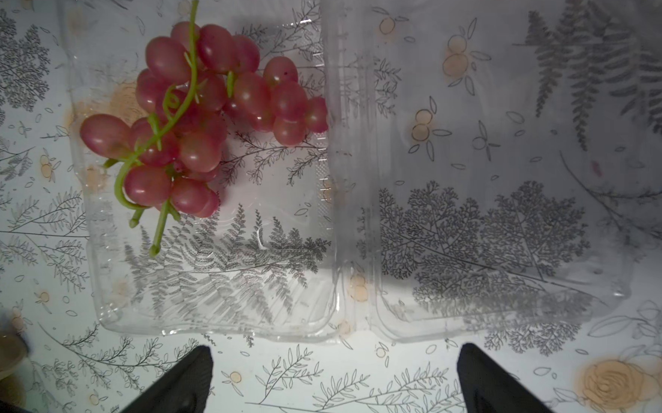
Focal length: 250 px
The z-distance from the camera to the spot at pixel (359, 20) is 149 mm.
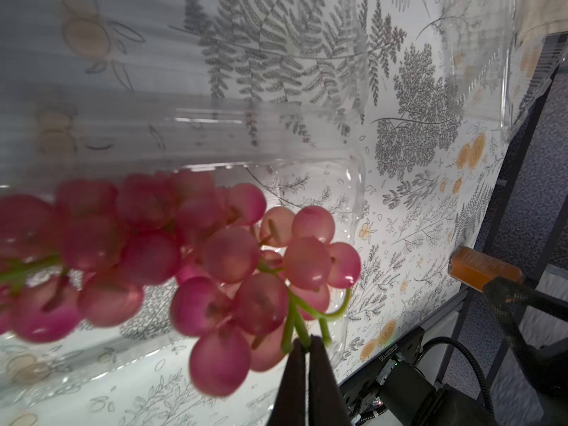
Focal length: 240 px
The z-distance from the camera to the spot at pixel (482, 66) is 248 mm.
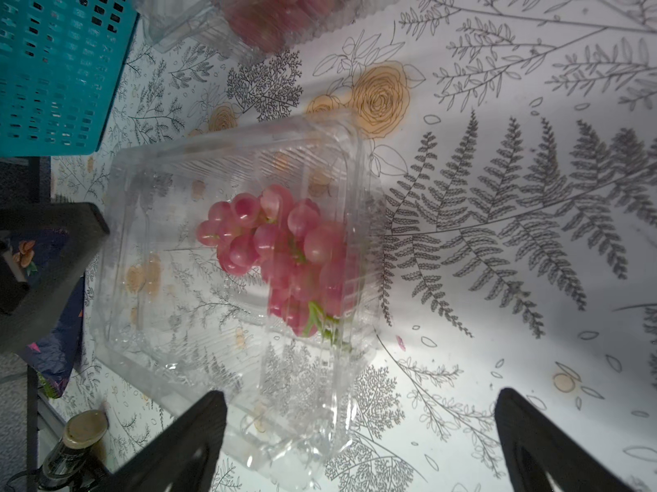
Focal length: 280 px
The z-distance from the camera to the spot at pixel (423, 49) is 143 mm.
